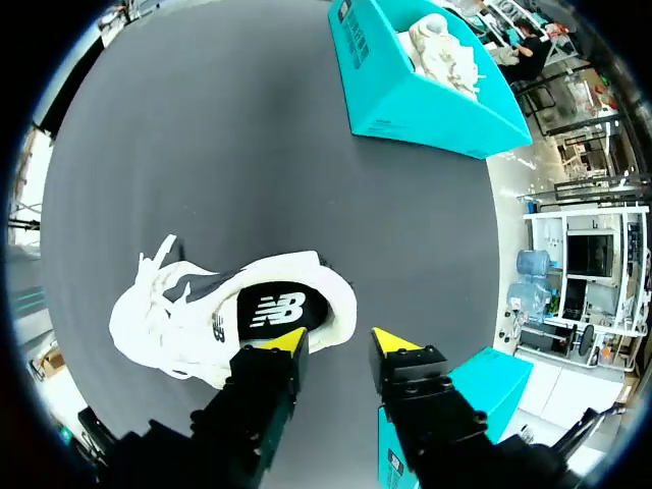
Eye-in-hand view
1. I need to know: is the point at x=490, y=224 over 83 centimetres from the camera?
no
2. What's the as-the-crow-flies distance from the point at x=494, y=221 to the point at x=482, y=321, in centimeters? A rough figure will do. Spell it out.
twenty-one centimetres
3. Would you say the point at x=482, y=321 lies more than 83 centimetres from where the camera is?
no
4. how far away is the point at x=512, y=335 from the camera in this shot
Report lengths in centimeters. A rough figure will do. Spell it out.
one hundred sixty-two centimetres
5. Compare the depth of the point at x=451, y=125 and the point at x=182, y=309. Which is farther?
the point at x=451, y=125
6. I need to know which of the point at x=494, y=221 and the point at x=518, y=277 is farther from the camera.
the point at x=518, y=277
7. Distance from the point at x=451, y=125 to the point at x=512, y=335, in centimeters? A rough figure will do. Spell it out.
two hundred forty-six centimetres
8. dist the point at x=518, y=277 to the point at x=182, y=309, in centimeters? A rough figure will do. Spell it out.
two hundred sixty-four centimetres
